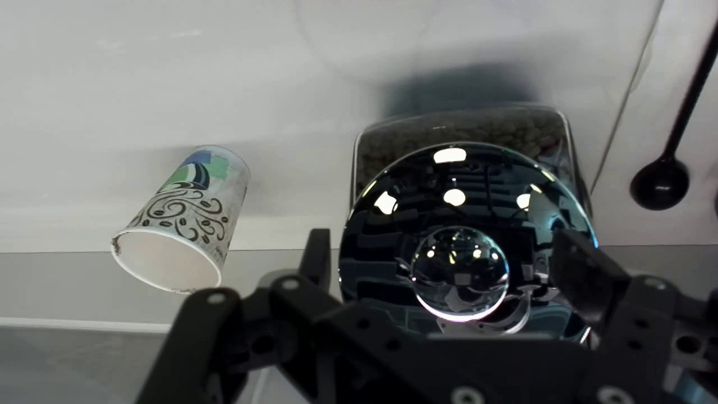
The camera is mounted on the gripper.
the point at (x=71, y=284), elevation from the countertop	5.0 cm
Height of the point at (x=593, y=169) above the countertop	0.0 cm
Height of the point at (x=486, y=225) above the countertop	14.4 cm
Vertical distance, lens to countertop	27.5 cm
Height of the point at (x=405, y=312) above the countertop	17.4 cm
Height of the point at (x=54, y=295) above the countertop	6.7 cm
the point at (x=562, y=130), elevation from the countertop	7.2 cm
